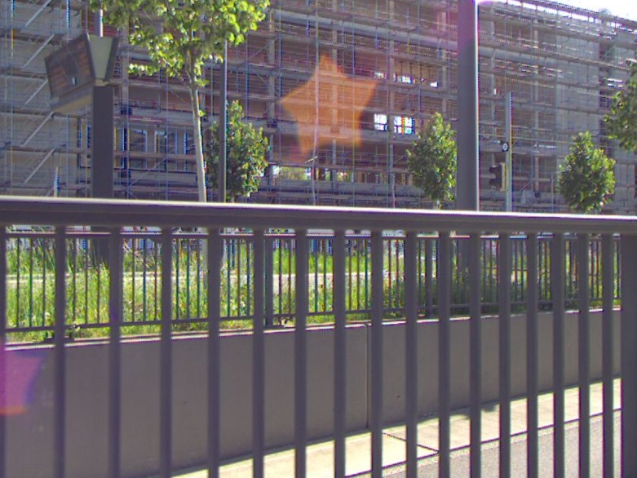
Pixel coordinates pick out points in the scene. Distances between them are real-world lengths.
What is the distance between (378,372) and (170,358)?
2.90m

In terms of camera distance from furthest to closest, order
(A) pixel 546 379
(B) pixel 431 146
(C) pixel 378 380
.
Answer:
(B) pixel 431 146, (A) pixel 546 379, (C) pixel 378 380

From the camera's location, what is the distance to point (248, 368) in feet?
28.0

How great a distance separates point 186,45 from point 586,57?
69308 mm

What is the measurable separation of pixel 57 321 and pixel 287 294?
19.8ft

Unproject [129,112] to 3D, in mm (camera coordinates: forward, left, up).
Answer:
(45764, 11101, 7093)

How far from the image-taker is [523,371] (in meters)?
11.4

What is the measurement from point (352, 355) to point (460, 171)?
447 centimetres

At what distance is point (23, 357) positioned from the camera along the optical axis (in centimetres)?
706

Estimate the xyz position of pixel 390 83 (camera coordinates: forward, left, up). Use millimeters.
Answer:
(61007, -5157, 11095)

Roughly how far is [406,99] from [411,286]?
65909 mm

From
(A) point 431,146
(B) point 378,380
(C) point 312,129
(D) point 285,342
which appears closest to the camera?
(D) point 285,342

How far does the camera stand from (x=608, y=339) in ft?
8.95

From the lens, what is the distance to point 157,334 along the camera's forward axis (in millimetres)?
7891

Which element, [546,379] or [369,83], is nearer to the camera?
[546,379]

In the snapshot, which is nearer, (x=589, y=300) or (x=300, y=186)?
(x=589, y=300)

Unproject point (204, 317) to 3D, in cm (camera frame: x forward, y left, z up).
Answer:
(896, 130, -85)

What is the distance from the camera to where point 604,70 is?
251ft

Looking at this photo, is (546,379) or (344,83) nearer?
(546,379)

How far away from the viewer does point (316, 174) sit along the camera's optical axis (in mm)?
67109

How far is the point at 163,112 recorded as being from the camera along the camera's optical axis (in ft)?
161

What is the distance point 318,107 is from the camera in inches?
2640

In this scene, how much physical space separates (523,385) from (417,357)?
2.05m
